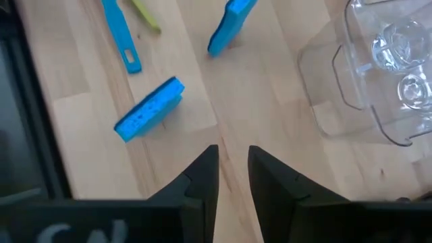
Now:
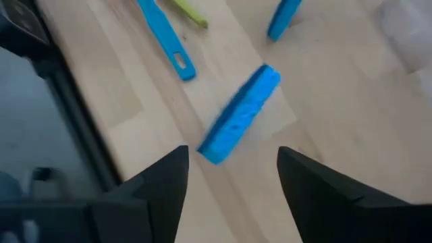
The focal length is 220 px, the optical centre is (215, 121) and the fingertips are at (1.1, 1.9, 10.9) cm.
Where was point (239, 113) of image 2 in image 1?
[146, 107]
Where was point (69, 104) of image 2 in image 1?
[19, 70]
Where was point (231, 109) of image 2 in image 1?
[142, 103]
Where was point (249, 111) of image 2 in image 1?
[154, 108]
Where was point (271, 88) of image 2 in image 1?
[174, 95]
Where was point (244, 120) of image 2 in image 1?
[148, 113]
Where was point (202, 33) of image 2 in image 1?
[155, 36]
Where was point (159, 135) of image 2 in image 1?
[98, 113]
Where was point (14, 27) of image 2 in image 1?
out of view
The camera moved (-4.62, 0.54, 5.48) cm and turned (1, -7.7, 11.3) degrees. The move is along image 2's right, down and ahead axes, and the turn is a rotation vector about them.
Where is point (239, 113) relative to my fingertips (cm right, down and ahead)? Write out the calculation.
Same point in image 1: (146, 107)
Lens distortion: small
With the camera's turn undone = (146, 107) rotated by (-1, 7.7, -11.3) degrees = (176, 122)
Disparity in x = 176 - 239 = -63 px
Pixels from centre = 176 - 215 = -39 px
Depth = (focal length · move right - pixels from centre · move ahead) / disparity = (220 · (-4.62) - (-39) · 5.48) / (-63) = (-1016.4 - (-213.72)) / (-63) = -802.68 / (-63) = 12.7 cm
Right of the camera = (x - centre x) · depth / focal length = (239 - 215) · 12.7 / 220 = 1.4 cm
Down from the camera = (y - centre y) · depth / focal length = (113 - 121) · 12.7 / 220 = -0.5 cm
From the fingertips = (right, down, depth) - fingertips = (1.4, -0.5, 12.7) - (1.1, 1.9, 10.9) = (0.3, -2.4, 1.8) cm
Between the fingers? no
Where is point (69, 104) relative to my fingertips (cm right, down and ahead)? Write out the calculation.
Same point in image 1: (19, 70)
Lens distortion: small
With the camera's turn undone = (19, 70) rotated by (-1, 7.7, -11.3) degrees = (62, 112)
Disparity in y = 112 - 104 = 8 px, too small to triangulate
Depth ≈ 22.7 cm
Right of the camera ≈ -15.3 cm
Down from the camera ≈ -1.7 cm
From the fingertips = (right, down, depth) - fingertips = (-15.3, -1.7, 22.7) - (1.1, 1.9, 10.9) = (-16.4, -3.6, 11.8) cm
Between the fingers? no
